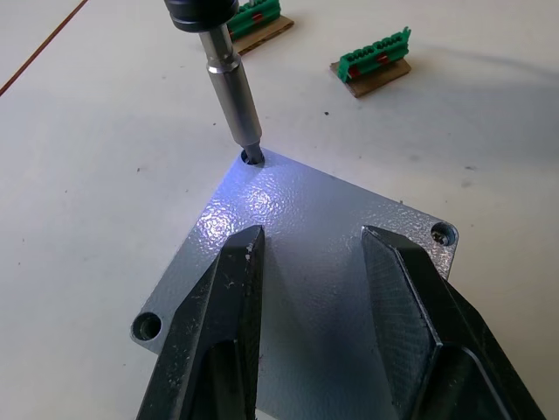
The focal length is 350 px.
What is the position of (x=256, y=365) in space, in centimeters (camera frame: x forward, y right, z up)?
(7.5, -0.5, -3.4)

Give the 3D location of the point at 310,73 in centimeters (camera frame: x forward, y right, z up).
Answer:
(21.2, 1.9, 8.4)

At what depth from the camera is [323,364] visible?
3.62 inches

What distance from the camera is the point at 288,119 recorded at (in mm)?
197

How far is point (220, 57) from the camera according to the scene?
7.7cm

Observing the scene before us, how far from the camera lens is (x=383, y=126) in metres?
0.195

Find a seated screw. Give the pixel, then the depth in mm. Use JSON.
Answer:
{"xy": [445, 233], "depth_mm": 106}

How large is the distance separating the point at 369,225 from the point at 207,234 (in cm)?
5.1

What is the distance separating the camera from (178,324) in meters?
0.065

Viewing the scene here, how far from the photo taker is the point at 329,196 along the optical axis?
113 millimetres

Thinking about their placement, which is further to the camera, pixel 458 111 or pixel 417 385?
pixel 458 111

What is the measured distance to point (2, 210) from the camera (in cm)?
16.9

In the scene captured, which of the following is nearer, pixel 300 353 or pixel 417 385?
pixel 417 385

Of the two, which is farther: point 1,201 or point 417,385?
point 1,201

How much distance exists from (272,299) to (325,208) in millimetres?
33

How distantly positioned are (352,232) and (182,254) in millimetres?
53

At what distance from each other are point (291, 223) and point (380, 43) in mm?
146

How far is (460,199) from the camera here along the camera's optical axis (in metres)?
0.174
